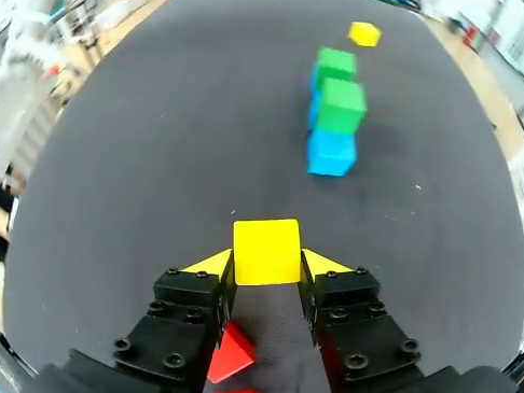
Operator: Suppose the arm on whichever side of the frame is closer handles the green cube at (344,102). Is that the left-side arm?
Robot: no
Operator: If the green cube at (344,102) is tapped gently on its right side as the camera sees it, so it shifts a bit, are the yellow cube at (264,244) and the green cube at (344,102) closer together or further apart afterwards?
Robot: closer together
Operator: If you index the photo as a matrix with rows counted from the top, does the green cube at (344,102) sit in a later row than the yellow cube at (264,244)?
Robot: no
